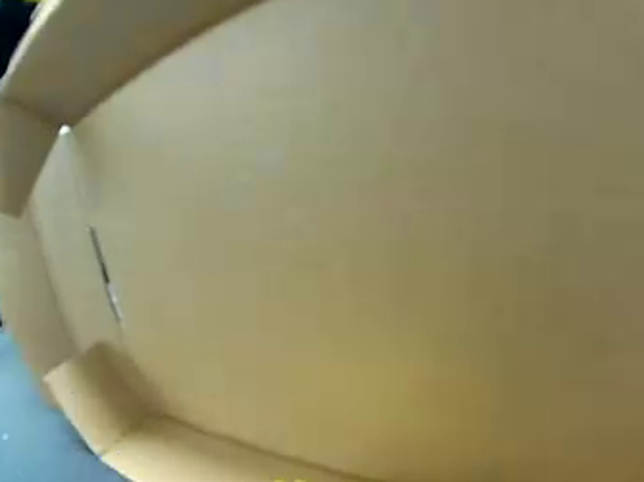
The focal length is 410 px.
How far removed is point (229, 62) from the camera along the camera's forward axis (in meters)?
0.099

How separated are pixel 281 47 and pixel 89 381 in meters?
0.162

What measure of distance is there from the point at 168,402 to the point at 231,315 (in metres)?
0.074

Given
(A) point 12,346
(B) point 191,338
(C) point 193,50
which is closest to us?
(C) point 193,50

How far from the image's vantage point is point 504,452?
0.271ft

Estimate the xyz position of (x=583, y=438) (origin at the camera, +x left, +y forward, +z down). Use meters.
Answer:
(-0.062, 0.070, 0.040)

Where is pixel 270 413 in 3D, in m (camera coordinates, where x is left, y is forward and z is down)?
(0.017, 0.126, 0.058)

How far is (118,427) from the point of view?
0.156 metres

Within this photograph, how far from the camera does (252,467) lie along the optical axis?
126 mm

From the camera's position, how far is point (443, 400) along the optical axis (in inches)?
3.55

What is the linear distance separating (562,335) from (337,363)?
0.195 feet

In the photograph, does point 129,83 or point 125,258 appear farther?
point 125,258

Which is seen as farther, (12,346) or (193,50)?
(12,346)

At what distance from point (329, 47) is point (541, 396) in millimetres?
90

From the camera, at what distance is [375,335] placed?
96mm

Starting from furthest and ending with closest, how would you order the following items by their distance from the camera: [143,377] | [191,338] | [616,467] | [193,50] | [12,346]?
1. [12,346]
2. [143,377]
3. [191,338]
4. [193,50]
5. [616,467]

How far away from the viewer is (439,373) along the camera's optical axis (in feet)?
0.293

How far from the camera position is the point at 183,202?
0.121 metres

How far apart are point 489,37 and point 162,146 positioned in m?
0.098

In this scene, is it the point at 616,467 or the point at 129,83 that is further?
the point at 129,83

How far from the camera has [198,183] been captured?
115 millimetres

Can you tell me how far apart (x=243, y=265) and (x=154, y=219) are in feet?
0.136

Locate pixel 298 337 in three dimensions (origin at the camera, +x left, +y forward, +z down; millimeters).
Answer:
(6, 110, 27)
